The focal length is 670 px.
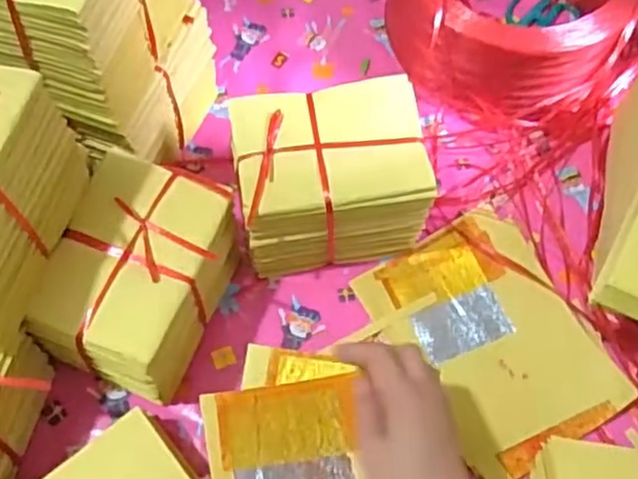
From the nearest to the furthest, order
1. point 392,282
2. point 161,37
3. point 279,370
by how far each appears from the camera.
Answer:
point 279,370
point 161,37
point 392,282

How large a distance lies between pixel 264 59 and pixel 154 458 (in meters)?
0.467

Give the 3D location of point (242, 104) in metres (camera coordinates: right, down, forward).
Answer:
(-0.067, -0.118, 0.590)

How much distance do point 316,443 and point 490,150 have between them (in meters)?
0.392

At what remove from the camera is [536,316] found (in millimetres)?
652

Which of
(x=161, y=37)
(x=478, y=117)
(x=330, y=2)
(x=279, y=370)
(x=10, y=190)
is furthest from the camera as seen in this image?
(x=330, y=2)

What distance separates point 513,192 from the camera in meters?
0.724

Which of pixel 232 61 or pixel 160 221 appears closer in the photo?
pixel 160 221

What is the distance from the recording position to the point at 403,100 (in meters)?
0.607

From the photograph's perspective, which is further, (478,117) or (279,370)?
(478,117)

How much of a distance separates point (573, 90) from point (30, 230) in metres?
0.568

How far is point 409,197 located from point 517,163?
0.688 feet

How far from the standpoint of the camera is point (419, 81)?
765mm

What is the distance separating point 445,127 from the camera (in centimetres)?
75.9

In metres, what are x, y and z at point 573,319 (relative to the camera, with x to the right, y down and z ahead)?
(0.246, 0.077, 0.651)

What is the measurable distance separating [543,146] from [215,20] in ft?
1.339

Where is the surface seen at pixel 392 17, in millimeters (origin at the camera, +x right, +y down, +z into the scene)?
(85, -257, 777)

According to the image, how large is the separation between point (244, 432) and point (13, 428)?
201 mm

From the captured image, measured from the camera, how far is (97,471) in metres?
0.521

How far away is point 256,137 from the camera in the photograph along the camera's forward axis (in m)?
0.583

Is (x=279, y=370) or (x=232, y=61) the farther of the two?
(x=232, y=61)

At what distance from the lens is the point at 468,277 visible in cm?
67.3

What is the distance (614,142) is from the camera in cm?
72.5
